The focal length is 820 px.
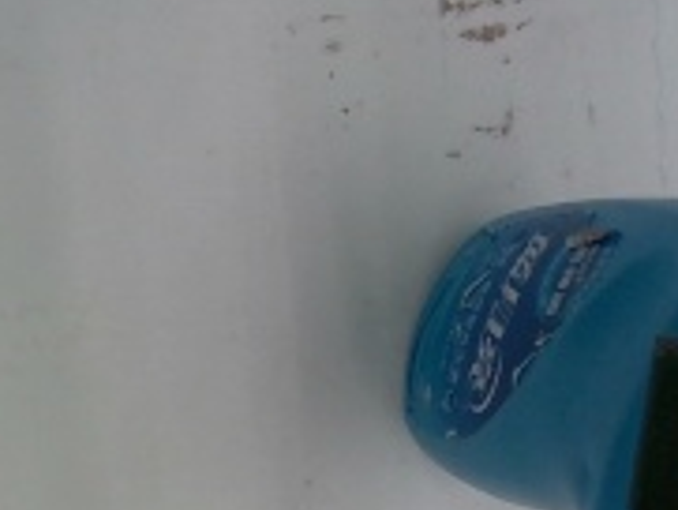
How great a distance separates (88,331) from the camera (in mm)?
280

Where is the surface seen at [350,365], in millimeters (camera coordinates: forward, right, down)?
(295, 3, 40)

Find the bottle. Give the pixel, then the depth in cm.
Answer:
(589, 346), 18.1 cm

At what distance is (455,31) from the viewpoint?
0.31 meters

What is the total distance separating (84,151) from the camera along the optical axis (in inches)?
11.13

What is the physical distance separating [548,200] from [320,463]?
126mm

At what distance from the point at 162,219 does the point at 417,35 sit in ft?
0.37

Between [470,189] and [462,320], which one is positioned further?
[470,189]

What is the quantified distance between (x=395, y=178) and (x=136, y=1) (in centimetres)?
11.1

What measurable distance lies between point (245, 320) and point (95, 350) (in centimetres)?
5.5

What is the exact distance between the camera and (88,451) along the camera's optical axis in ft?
0.91

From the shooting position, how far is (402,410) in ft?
0.97

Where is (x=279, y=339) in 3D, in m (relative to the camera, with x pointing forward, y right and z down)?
(0.291, -0.022, 0.030)

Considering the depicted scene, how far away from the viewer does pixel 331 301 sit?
0.968 ft

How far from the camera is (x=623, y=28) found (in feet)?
1.04

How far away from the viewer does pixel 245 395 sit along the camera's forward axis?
0.29m

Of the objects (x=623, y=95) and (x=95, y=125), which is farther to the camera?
(x=623, y=95)

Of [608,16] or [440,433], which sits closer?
[440,433]
